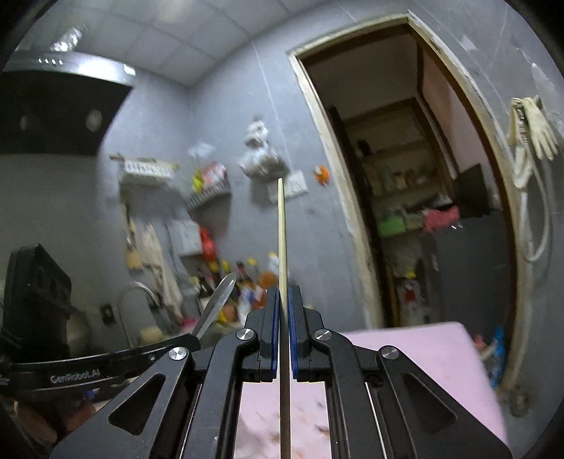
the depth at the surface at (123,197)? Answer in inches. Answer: 30.4 in
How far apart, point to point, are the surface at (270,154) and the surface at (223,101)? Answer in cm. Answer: 58.6 cm
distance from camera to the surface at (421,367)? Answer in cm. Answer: 26.4 cm
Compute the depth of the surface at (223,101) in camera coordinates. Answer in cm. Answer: 106.8 cm
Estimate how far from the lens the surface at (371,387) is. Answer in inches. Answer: 2.4 in
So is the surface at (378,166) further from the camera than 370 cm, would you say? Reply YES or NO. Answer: NO
